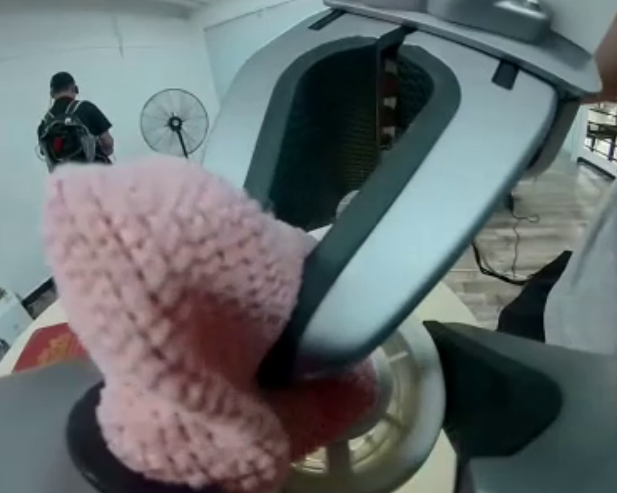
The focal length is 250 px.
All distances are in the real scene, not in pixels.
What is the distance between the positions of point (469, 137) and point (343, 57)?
0.058 meters

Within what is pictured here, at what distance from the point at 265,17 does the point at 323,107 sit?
4071 millimetres

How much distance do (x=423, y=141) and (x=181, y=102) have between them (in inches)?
133.36

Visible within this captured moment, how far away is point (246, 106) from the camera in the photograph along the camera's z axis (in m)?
0.079

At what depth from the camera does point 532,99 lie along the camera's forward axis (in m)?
0.055

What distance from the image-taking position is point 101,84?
2025 millimetres

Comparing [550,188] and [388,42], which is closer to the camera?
[388,42]

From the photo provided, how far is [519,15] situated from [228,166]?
0.119 meters

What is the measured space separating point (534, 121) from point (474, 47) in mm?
38

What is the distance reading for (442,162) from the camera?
2.29 inches

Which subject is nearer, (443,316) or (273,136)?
(273,136)

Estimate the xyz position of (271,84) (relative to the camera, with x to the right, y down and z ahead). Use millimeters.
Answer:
(-14, -58, 79)

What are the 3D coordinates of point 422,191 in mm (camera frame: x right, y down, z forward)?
(28, -13, 58)

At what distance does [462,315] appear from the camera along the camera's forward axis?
378 mm

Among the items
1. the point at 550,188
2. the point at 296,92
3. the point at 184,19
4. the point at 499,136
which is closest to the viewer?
the point at 499,136

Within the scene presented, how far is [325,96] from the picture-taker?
8.6 cm

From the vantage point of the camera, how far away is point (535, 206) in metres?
1.891

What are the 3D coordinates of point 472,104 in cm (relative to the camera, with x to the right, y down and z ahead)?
(4.9, -4.1, 5.9)

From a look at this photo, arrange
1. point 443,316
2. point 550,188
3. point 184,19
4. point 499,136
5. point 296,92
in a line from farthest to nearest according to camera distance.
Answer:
point 184,19, point 550,188, point 443,316, point 296,92, point 499,136

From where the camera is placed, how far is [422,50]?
7.0 cm

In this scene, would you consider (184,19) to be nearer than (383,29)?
No

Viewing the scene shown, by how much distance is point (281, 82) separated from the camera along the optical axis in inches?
3.08
